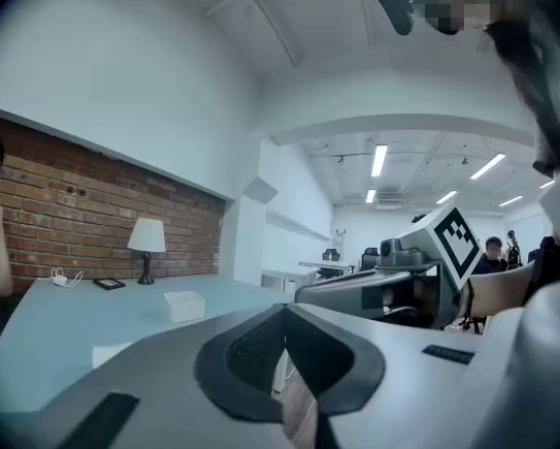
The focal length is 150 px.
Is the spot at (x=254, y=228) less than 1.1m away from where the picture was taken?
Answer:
No.
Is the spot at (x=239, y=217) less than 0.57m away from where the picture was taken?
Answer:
No.
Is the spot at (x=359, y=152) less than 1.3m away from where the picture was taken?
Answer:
No.
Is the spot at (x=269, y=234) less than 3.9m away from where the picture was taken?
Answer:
Yes.
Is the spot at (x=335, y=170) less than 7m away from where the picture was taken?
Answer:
Yes.
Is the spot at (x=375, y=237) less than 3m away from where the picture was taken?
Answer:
No.
